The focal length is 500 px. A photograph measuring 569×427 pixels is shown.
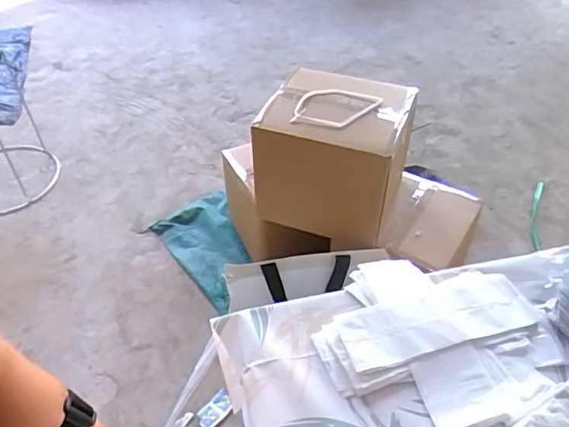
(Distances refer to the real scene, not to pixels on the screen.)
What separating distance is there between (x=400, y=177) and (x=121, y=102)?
129.4 cm

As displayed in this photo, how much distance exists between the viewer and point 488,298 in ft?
2.215

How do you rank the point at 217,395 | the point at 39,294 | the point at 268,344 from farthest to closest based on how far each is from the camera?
the point at 39,294 > the point at 217,395 > the point at 268,344

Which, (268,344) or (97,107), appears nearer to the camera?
(268,344)

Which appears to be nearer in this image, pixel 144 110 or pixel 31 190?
pixel 31 190

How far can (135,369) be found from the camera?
1210mm

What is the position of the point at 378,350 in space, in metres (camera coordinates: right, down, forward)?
(0.114, 0.166, 0.614)

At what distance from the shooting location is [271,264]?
1.067m

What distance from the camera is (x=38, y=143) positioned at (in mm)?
1843

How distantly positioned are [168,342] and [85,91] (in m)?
1.360

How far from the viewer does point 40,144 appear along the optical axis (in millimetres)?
1853

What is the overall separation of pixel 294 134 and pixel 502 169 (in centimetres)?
106.1

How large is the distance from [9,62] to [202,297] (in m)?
1.666

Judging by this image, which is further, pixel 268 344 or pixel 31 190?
pixel 31 190

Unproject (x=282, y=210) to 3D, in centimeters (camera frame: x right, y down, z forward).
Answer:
(-0.4, -0.6, 113.1)

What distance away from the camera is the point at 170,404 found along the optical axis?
3.792 feet

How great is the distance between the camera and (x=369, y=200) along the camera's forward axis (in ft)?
3.369

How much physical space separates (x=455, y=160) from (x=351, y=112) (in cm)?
90.8

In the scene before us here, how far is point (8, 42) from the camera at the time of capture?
7.995 ft

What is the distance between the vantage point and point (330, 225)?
1111 mm

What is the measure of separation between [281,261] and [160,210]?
2.269 feet

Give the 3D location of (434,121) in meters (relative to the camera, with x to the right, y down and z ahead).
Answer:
(0.584, -0.358, 1.958)

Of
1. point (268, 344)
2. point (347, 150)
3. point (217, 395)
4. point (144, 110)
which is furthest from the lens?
point (144, 110)
